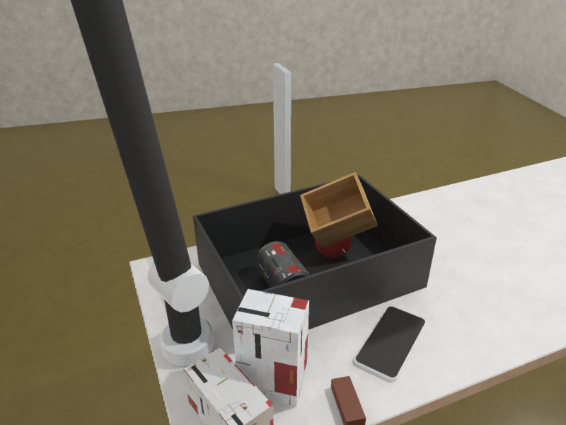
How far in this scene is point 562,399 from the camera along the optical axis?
163.1 cm

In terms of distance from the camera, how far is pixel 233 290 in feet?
2.649

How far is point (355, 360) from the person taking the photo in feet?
2.672

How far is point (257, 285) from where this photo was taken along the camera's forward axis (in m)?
0.974

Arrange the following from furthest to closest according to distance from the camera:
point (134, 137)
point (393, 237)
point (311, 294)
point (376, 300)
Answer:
point (393, 237)
point (376, 300)
point (311, 294)
point (134, 137)

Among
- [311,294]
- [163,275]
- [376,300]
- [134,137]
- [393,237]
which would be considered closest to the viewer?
[134,137]

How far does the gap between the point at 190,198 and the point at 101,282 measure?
73.1 centimetres

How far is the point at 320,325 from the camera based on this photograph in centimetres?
89.0

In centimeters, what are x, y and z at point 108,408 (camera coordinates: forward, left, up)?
(161.1, 56.2, -63.0)

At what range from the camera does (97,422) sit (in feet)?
5.148

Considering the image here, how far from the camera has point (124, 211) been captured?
2.583 meters

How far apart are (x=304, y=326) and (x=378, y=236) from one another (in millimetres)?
425

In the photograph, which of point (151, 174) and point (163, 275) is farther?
point (163, 275)

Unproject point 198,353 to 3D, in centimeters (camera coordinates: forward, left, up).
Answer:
(80.7, 13.6, -22.8)

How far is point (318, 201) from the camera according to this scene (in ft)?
3.333

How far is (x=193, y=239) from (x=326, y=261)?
1.440 metres

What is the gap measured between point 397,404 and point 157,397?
1.112m

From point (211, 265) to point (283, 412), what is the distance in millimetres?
299

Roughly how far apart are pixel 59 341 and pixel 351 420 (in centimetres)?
147.7

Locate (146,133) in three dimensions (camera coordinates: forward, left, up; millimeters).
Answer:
(598, 164, 94)

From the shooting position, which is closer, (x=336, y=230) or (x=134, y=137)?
(x=134, y=137)

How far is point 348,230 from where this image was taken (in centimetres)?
96.0
